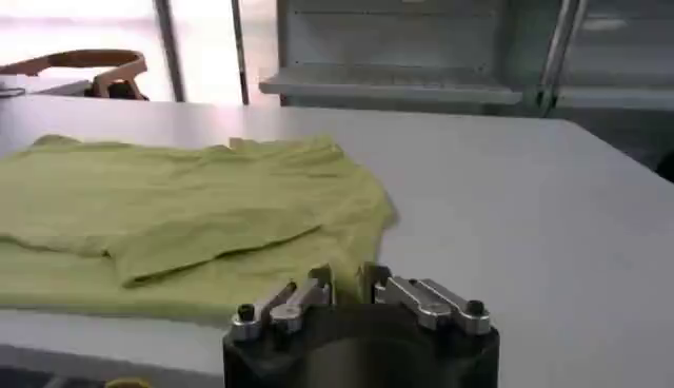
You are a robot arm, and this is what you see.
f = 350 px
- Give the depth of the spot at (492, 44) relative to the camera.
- Looks like 56.3 in.
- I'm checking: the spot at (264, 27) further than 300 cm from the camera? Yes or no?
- no
